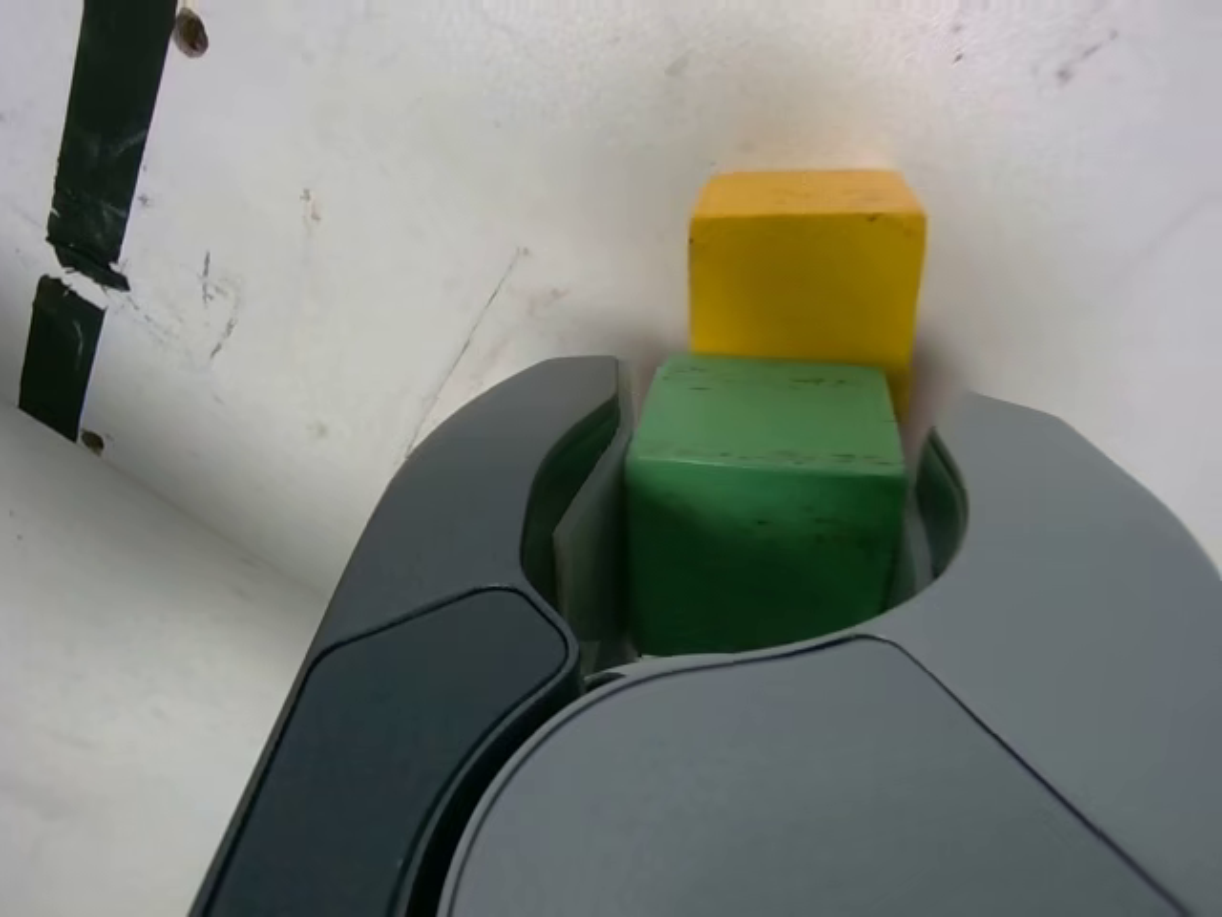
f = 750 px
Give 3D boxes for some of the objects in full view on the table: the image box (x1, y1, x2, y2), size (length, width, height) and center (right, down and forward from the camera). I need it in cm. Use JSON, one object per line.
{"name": "yellow wooden block", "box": [689, 170, 926, 415], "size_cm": [3.9, 3.2, 4.1], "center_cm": [3.7, -3.8, 14.6]}

